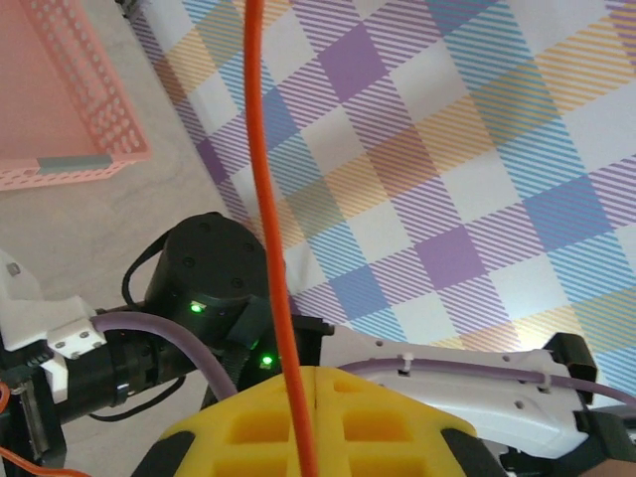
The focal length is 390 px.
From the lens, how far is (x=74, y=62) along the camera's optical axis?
49.4 cm

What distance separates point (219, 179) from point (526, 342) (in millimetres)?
618

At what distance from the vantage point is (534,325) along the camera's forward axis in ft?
2.012

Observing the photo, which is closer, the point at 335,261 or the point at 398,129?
the point at 398,129

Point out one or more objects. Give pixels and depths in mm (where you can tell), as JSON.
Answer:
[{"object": "orange cable", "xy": [260, 199]}, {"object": "pink basket", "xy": [99, 89], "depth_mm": 489}]

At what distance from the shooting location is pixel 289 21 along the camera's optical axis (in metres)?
0.633

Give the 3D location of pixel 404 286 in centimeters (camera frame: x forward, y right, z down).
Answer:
(68.0, 16.1, 8.2)

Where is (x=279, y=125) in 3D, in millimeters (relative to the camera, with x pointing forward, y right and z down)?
(689, -57, -202)

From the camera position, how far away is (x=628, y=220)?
525mm

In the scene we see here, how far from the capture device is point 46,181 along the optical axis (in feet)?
1.392

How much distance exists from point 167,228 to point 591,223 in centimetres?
60.3

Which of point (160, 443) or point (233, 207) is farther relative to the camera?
point (233, 207)

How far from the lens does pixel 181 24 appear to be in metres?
0.711

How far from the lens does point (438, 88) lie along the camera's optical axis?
22.60 inches

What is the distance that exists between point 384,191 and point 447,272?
17.1 cm

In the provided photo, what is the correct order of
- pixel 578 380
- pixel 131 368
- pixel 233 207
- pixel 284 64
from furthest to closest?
pixel 233 207
pixel 284 64
pixel 578 380
pixel 131 368

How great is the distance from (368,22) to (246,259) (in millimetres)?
516

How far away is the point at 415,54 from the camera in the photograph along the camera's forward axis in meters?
0.573
